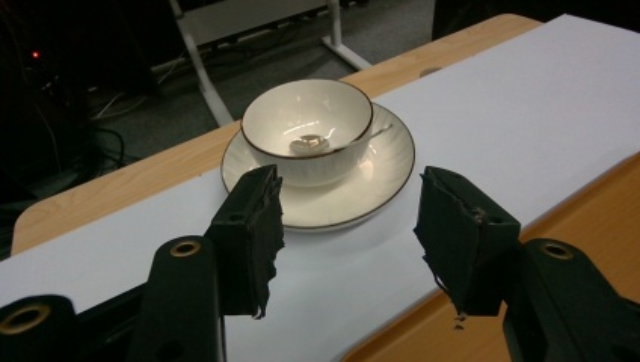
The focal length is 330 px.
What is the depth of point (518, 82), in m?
0.402
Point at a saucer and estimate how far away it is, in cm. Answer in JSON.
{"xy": [332, 207], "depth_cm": 29.0}
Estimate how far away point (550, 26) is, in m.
0.488
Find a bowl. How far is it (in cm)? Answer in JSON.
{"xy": [320, 107], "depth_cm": 32.3}
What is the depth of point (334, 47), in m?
1.797
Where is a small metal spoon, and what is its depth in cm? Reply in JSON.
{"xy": [311, 144], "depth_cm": 31.7}
